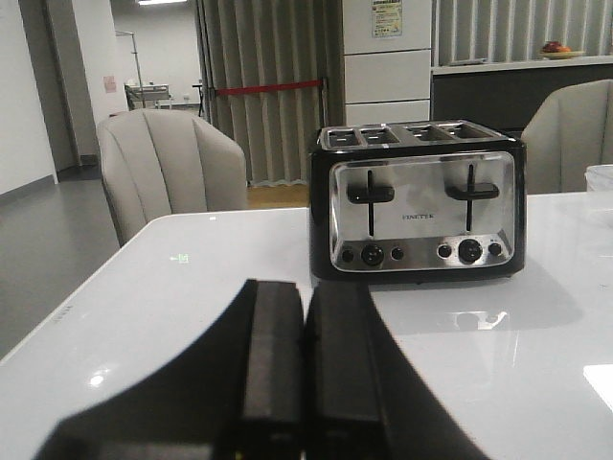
Compute the depth difference, pixel (522, 195) minus pixel (340, 400). Give it in inches. Return JSON. Answer: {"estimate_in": 18.5}
Depth-wise, how much farther is pixel (391, 24) than pixel (514, 269) (inches)? Return JSON. Answer: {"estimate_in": 100.3}
Give the 3D distance separating pixel (395, 195) and pixel (514, 269). Give it in inches. Return JSON. Answer: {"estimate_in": 6.8}
Of the two, pixel (359, 426) and pixel (395, 195), which one is farther back? Return JSON. Answer: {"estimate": "pixel (395, 195)"}
At what distance from the camera does pixel (341, 374) appear (inches)? Return JSON. Answer: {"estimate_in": 3.2}
What's the straight distance from pixel (340, 400) over to pixel (359, 426) (inches)? Return JSON. Answer: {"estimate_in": 0.2}
